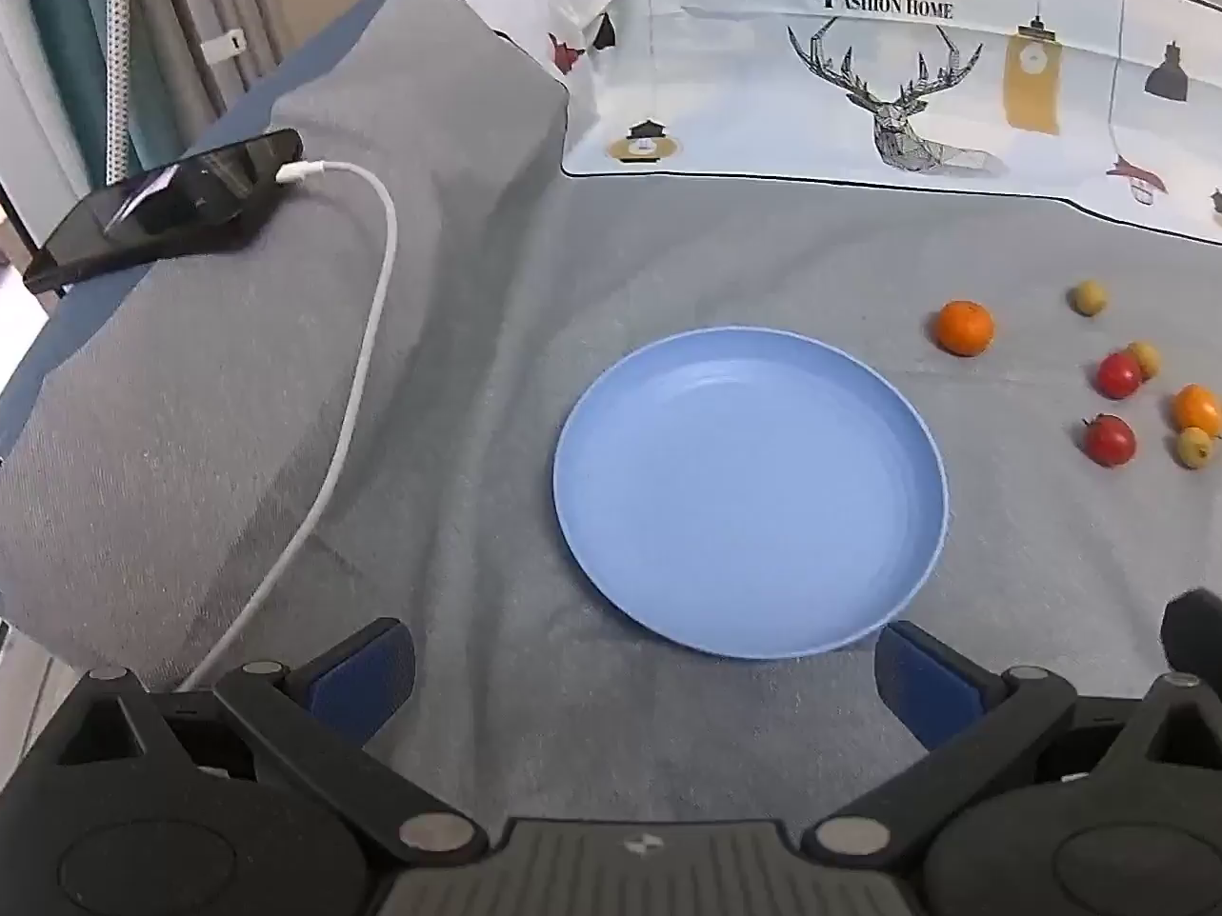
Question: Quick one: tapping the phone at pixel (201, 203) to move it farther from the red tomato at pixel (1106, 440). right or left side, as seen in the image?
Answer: right

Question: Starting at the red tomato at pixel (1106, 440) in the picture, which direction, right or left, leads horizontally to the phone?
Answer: left

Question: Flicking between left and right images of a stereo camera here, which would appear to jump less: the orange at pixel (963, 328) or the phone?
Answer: the orange

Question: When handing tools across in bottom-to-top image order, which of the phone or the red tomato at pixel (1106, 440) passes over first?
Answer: the red tomato

